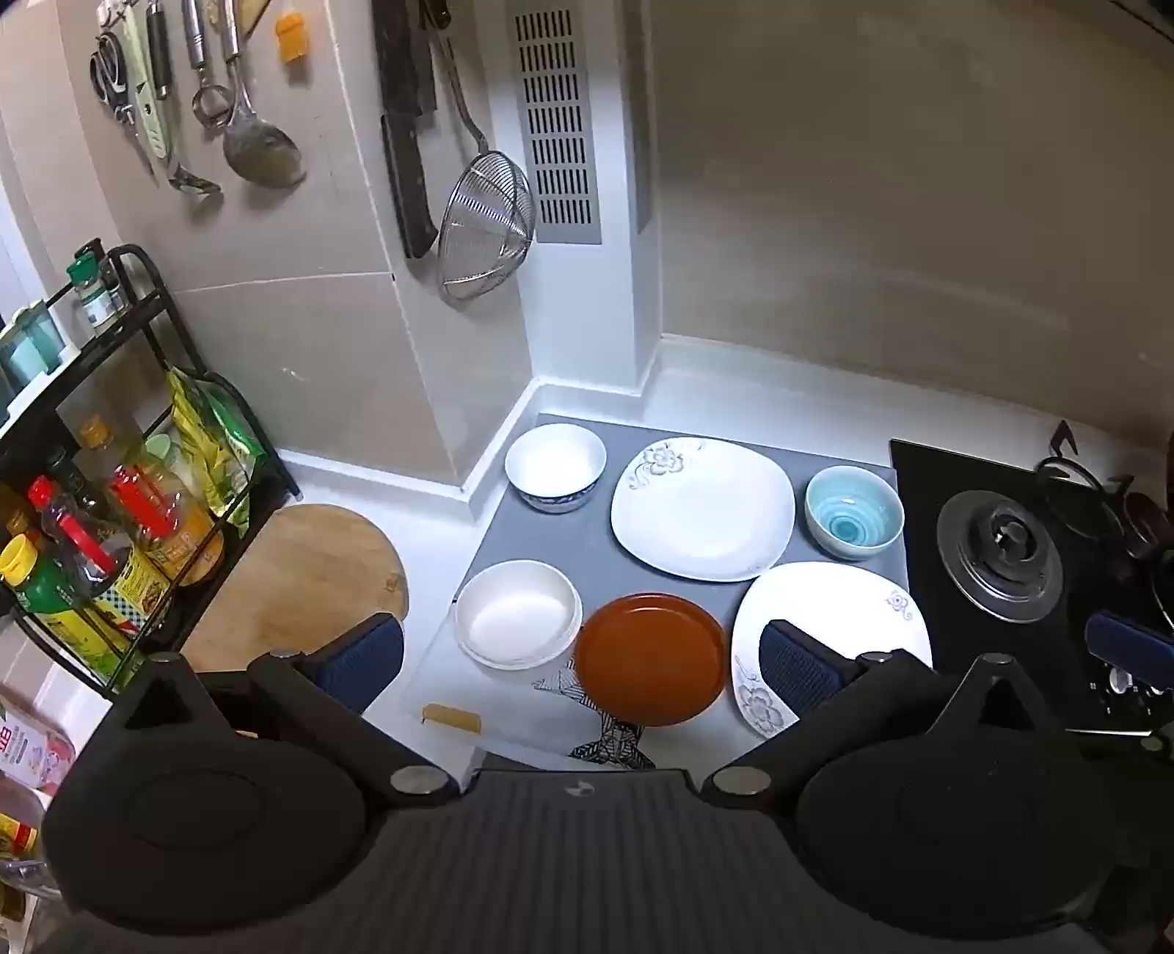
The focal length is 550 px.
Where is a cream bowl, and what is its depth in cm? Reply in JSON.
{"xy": [516, 613], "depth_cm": 56.3}
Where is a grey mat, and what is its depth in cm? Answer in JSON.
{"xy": [507, 536], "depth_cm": 64.2}
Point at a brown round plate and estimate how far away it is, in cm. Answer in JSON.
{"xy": [650, 657], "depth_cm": 51.9}
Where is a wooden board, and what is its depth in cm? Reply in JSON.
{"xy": [294, 580], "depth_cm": 61.1}
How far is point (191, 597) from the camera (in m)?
0.576
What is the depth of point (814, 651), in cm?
11.0
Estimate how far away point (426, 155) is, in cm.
40.3
